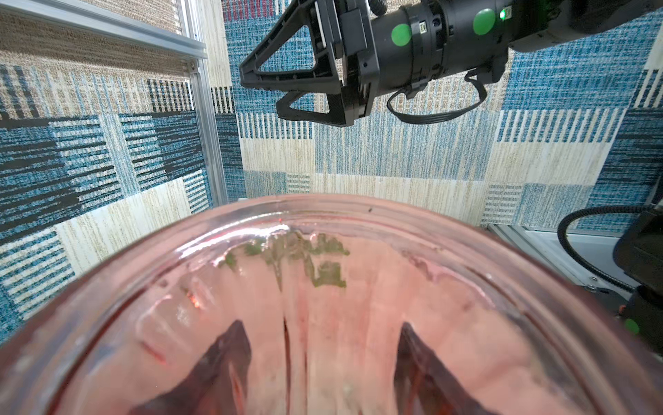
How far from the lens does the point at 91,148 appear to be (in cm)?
39.6

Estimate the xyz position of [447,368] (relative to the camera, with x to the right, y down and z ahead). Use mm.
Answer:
(40, 48, 71)

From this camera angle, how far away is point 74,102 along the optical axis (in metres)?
0.368

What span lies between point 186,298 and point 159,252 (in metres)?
0.024

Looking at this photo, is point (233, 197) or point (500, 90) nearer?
point (500, 90)

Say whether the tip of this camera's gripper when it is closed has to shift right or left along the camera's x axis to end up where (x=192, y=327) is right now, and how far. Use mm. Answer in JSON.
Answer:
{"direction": "left", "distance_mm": 40}

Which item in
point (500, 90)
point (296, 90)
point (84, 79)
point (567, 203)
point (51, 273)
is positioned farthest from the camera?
point (567, 203)

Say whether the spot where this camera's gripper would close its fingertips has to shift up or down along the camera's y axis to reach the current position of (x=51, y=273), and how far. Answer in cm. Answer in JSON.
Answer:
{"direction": "down", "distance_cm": 5.3}

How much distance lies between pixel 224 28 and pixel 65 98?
0.344 meters

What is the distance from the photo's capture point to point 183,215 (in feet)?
1.959

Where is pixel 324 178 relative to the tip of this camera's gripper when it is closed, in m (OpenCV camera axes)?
(0.015, -0.106, 0.530)

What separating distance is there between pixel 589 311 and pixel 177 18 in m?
0.747

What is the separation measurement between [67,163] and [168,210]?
204 millimetres

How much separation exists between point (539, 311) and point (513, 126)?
0.557 metres

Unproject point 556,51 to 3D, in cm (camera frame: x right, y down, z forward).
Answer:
(44.6, -25.9, 43.3)

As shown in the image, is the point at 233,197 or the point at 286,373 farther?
the point at 233,197

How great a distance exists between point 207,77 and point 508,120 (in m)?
0.707

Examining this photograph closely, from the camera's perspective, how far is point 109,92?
1.361 ft

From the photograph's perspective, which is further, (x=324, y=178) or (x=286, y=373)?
(x=324, y=178)

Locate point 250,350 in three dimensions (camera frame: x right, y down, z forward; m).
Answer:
(-0.022, 0.045, 0.074)

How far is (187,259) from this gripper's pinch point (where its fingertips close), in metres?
0.060

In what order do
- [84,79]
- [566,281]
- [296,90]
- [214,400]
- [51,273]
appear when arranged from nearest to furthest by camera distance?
[214,400] → [566,281] → [296,90] → [51,273] → [84,79]

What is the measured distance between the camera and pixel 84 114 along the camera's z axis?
382 mm

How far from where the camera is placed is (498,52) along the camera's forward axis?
183 mm

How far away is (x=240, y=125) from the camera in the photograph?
2.053ft

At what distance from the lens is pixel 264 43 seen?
174 millimetres

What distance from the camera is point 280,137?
61.1 cm
